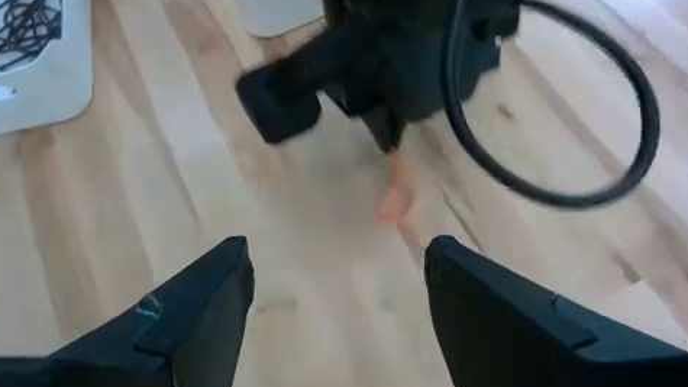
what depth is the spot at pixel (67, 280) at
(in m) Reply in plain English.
The camera sees the spot at pixel (67, 280) at a depth of 0.339 meters.
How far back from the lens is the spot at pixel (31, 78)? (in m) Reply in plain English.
The spot at pixel (31, 78) has a depth from the camera of 0.334 meters.
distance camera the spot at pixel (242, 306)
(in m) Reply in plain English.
Along the camera's viewing axis, the spot at pixel (242, 306) is 0.096 meters out.
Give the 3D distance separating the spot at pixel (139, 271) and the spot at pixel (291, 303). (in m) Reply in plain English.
The 3D distance between the spot at pixel (139, 271) and the spot at pixel (291, 303) comes to 0.118 meters.
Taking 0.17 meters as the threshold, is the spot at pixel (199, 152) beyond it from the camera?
yep
